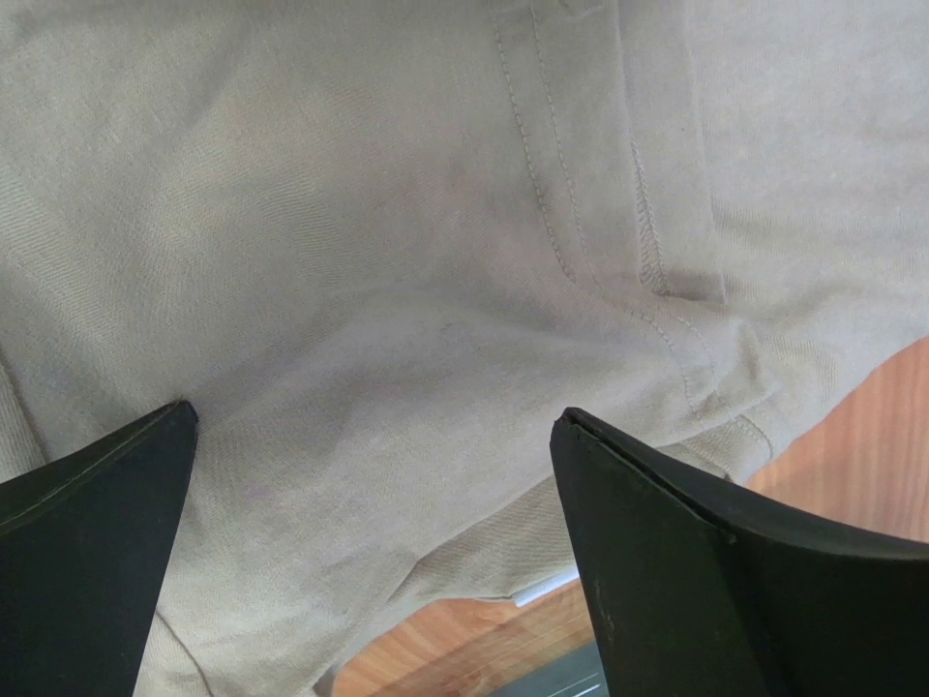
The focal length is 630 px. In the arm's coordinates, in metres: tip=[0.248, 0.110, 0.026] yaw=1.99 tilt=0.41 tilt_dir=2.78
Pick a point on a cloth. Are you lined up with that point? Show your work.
Cloth: at (386, 224)
Going straight down, the gripper lands at: (354, 384)
Offset right in the picture ≈ 0.010 m
Offset up in the picture ≈ 0.042 m
Picture right, in the arm's axes = (cos(yaw), sin(yaw)) = (cos(1.99), sin(1.99)) = (-0.407, 0.913)
Picture up, in the arm's axes = (-sin(yaw), cos(yaw)) = (-0.913, -0.407)
Move = offset right × picture right + offset up × picture up = 0.010 × (-0.407, 0.913) + 0.042 × (-0.913, -0.407) = (-0.042, -0.008) m
Target = tip + move = (0.248, 0.110) + (-0.042, -0.008) = (0.206, 0.102) m
Distance to move = √((-0.042)² + (-0.008)²) = 0.043 m
Lined up (within 0.02 m)? 0.043 ≥ 0.02, so no
